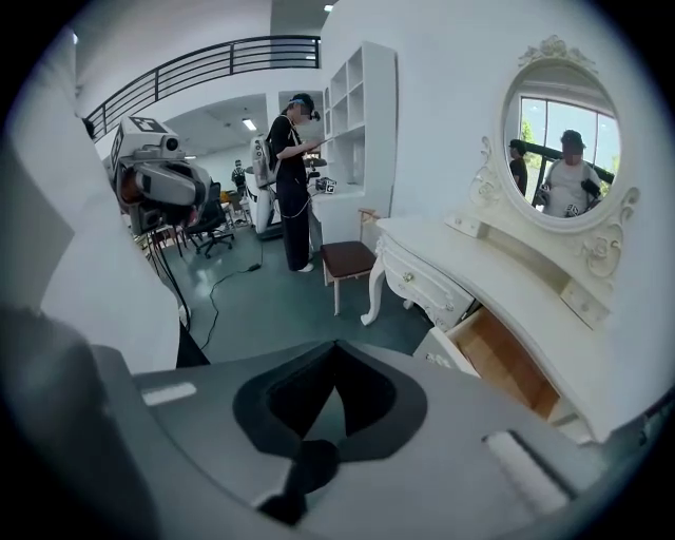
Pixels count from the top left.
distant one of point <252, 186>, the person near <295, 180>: Point <252, 186>
